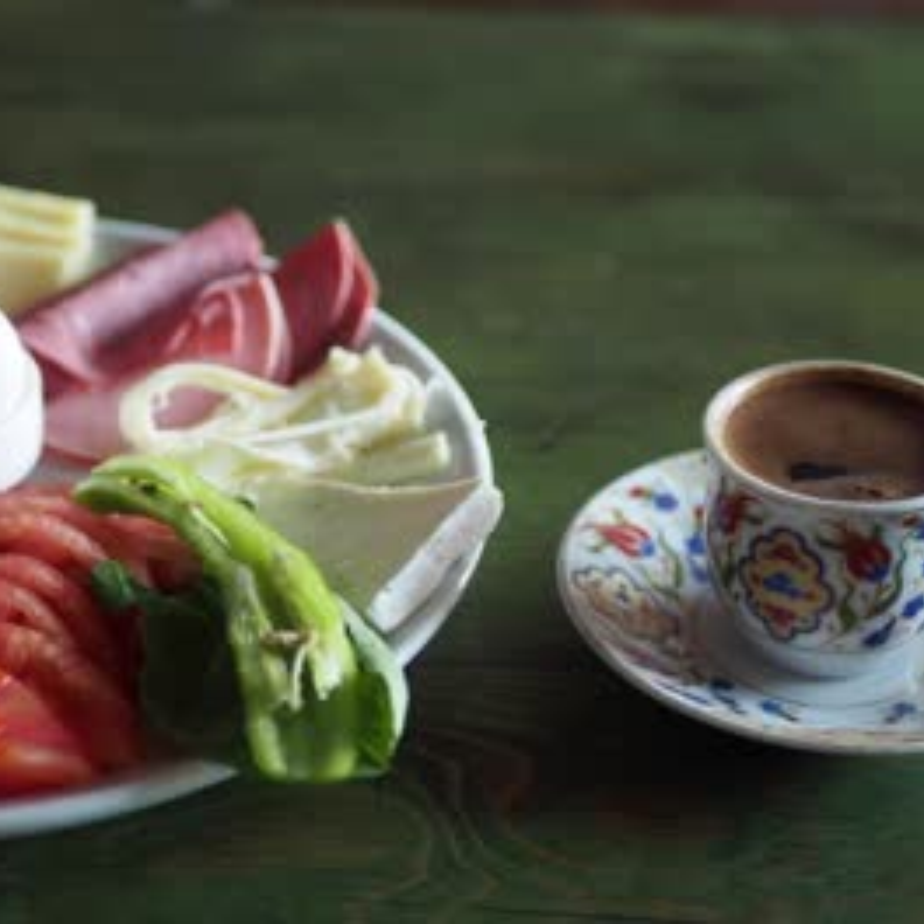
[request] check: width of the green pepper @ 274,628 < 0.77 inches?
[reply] No.
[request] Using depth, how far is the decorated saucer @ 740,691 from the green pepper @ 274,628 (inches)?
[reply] It comes to 4.1 inches.
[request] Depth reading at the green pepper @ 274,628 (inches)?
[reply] Depth: 22.6 inches.
